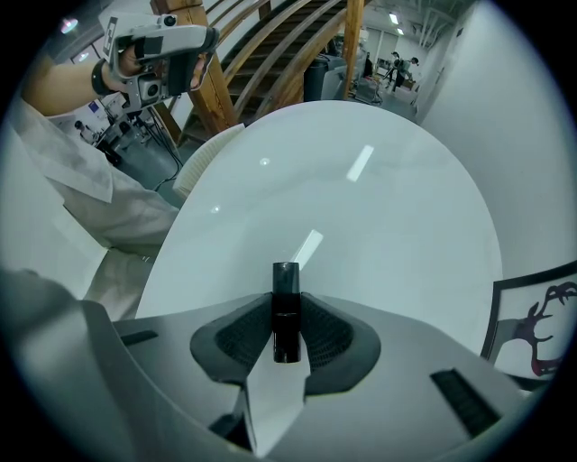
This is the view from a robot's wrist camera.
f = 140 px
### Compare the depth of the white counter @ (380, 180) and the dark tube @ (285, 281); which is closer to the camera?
the dark tube

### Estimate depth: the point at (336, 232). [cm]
12.5 centimeters

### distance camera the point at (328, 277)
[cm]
11.2 centimeters

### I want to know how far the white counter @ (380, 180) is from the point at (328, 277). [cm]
13.0 centimeters

